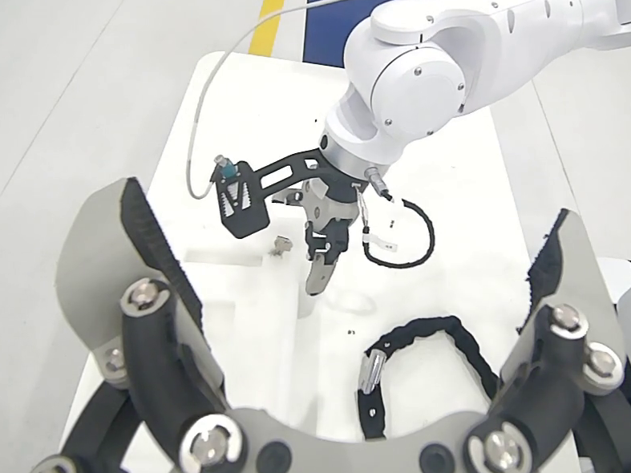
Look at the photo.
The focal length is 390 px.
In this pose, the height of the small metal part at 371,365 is 38 millimetres.
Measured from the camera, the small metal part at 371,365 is 448 millimetres away.
